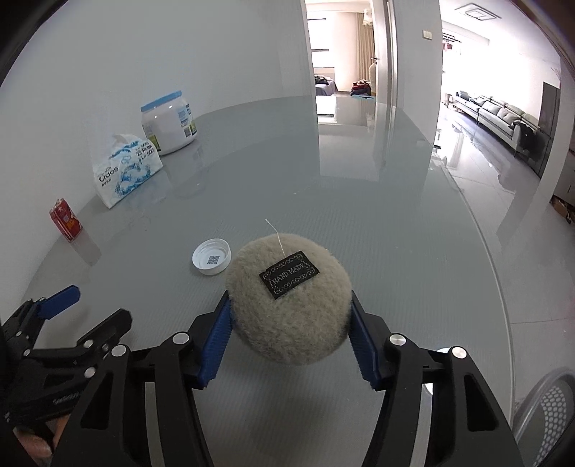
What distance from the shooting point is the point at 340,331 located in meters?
0.099

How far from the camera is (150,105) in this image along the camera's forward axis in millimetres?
410

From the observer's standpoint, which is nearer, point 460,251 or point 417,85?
point 460,251

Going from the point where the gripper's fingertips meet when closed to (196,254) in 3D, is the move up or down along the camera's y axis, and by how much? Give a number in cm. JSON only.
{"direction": "up", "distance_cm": 2.7}

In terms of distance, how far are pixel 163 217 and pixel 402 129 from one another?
0.573m

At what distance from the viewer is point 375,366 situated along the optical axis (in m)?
0.065

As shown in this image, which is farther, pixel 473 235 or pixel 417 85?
pixel 417 85

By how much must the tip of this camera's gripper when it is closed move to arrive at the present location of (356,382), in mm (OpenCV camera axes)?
(47, 62, 2)

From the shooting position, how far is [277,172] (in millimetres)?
338

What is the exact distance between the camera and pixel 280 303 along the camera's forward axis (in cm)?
9.9

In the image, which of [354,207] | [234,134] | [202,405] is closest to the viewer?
[202,405]

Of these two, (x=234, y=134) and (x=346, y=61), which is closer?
(x=234, y=134)

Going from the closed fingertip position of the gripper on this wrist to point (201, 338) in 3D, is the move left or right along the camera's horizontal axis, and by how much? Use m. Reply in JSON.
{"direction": "left", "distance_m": 0.036}

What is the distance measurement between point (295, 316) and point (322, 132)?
0.471 metres

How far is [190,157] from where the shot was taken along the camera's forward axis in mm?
456

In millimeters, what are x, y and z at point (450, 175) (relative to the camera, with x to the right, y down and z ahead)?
(284, -123, 298)

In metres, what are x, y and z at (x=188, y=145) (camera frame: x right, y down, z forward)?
(-0.281, -0.280, 0.528)

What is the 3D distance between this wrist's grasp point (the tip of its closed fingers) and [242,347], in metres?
0.066

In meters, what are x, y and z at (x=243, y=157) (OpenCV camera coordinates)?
(-0.088, -0.170, 0.399)

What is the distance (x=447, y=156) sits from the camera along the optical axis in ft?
6.370

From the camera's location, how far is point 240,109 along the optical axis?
775 mm

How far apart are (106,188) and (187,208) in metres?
0.235

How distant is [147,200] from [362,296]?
1.280 feet

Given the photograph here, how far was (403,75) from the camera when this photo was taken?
130.0 centimetres

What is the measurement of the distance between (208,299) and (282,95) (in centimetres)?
213.2

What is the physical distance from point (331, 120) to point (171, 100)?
0.433m

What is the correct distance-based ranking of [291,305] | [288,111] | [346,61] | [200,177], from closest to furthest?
[291,305] < [200,177] < [288,111] < [346,61]
